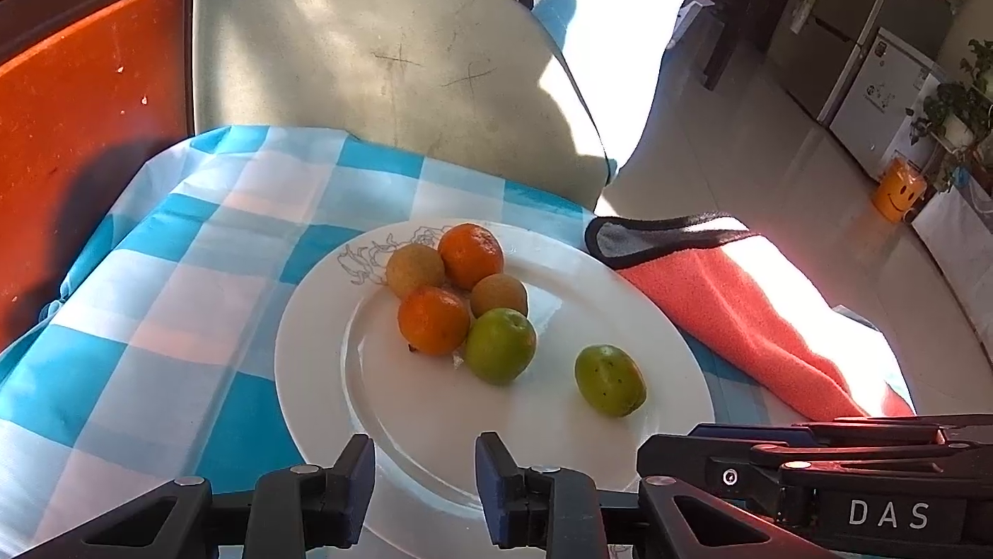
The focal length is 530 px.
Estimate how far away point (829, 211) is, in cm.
141.8
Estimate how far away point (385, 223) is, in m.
0.304
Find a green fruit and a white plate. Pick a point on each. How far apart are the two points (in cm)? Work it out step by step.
Green fruit: at (500, 345), depth ≈ 21.7 cm
White plate: at (428, 404), depth ≈ 21.7 cm
Difference across the image ≈ 3.8 cm
Depth difference = 21.7 - 21.7 = 0.0 cm
Straight-line distance = sqrt(difference across the image^2 + depth difference^2) = sqrt(3.8^2 + 0.0^2) = 3.8 cm
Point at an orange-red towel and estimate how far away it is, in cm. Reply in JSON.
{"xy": [746, 312], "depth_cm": 28.2}
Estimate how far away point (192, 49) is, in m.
0.315
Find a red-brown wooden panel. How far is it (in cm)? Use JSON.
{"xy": [3, 149], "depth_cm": 16.3}
